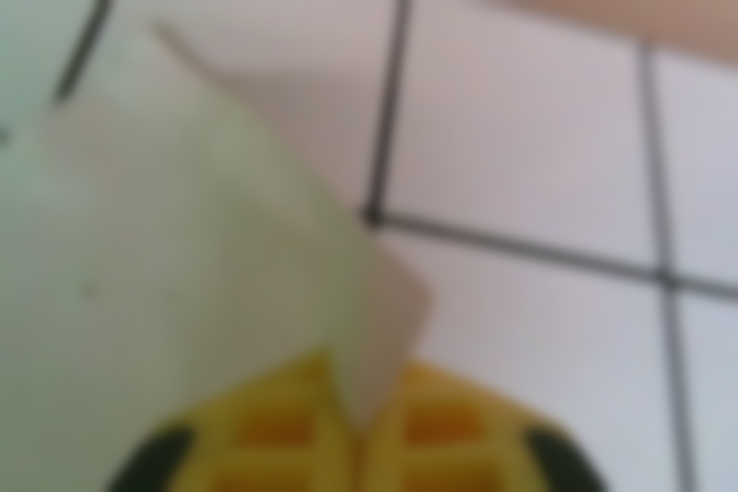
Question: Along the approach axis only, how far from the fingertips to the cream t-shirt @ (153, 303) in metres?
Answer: 0.040 meters

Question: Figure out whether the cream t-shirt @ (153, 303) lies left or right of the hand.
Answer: Left

